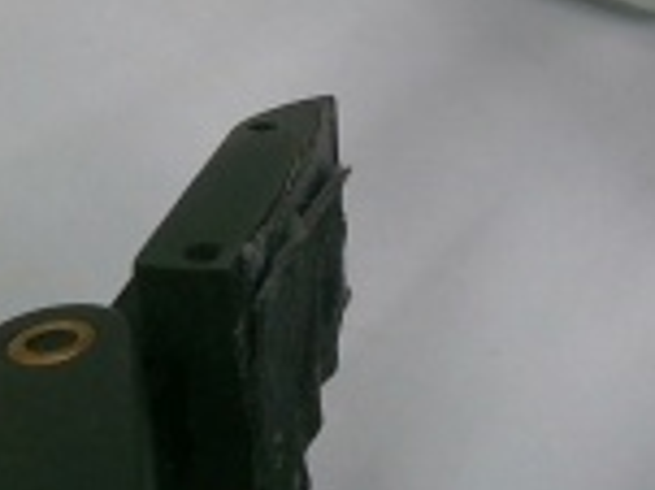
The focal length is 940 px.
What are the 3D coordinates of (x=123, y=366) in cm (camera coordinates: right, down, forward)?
(-1.4, 0.8, 7.0)

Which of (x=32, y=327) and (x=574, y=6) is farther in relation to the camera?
(x=574, y=6)

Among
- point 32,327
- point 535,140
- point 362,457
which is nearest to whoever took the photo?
point 32,327

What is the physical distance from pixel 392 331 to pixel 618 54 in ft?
0.238

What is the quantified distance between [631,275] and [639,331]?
1.0 cm

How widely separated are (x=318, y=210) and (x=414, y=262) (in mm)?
69

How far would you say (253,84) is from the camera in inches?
6.61

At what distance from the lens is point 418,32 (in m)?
0.175

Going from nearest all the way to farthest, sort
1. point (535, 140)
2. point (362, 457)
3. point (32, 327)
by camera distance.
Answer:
point (32, 327) → point (362, 457) → point (535, 140)

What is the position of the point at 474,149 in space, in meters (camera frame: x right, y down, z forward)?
(0.027, -0.017, 0.167)

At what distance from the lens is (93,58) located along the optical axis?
168 millimetres

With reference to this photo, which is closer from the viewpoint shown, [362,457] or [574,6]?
[362,457]

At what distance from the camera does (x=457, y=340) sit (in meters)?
0.154

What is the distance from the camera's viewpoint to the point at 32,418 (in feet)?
0.217

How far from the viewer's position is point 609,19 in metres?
0.179

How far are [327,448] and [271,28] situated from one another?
7.5 cm

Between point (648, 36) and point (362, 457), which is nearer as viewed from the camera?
point (362, 457)

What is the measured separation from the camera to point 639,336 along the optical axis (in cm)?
15.6

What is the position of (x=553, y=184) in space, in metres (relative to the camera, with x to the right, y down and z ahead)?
(0.041, -0.011, 0.165)

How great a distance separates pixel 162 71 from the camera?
0.551ft

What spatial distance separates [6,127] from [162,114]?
2.4 cm

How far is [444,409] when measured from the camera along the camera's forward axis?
0.492 ft

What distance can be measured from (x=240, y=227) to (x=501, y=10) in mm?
117
